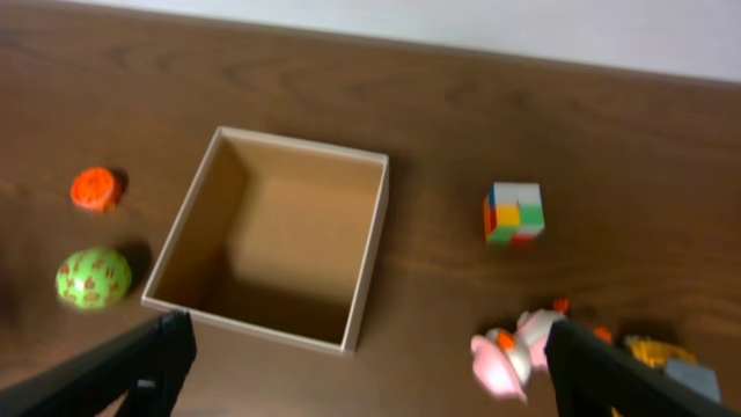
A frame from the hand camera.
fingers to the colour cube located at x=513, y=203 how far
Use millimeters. Close to 345 millimeters.
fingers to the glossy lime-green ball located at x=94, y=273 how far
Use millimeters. Close to 398 millimeters.
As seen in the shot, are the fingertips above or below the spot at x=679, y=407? In the shot, the fingertips are above the spot at x=679, y=407.
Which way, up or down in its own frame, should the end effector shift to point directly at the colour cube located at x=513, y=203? For pointing at the colour cube located at x=513, y=203, the required vertical shift in gripper coordinates is down.
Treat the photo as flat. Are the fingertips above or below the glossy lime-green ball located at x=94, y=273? The fingertips appear below the glossy lime-green ball located at x=94, y=273 in the photo.
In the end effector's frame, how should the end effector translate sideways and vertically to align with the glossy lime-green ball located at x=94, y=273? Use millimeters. Shift 279 millimeters to the left and 148 millimeters down.
